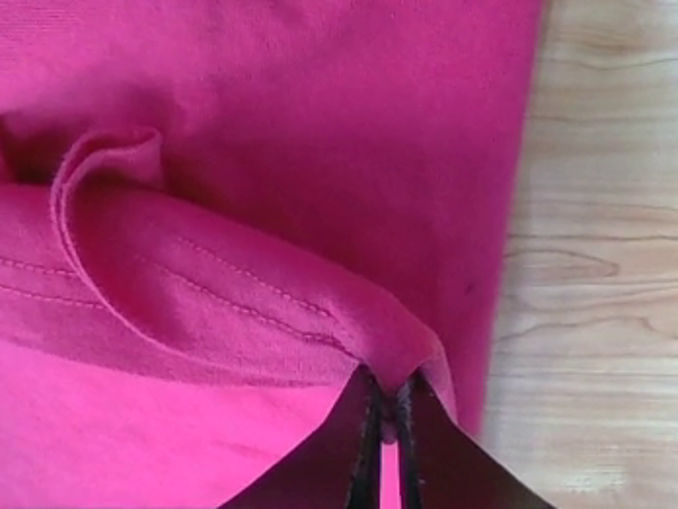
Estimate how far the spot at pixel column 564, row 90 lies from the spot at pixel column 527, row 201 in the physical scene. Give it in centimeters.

2.8 cm

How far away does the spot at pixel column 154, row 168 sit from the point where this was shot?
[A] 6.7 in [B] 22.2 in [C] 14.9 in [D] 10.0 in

[A]

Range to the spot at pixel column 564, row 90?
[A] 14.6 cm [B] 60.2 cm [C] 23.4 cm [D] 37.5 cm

[A]

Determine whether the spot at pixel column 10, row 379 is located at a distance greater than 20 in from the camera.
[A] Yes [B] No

[B]

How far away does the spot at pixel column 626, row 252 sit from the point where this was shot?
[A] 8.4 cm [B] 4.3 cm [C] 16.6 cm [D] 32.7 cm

[C]

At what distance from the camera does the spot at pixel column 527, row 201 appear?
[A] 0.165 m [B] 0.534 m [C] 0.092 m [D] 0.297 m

[A]

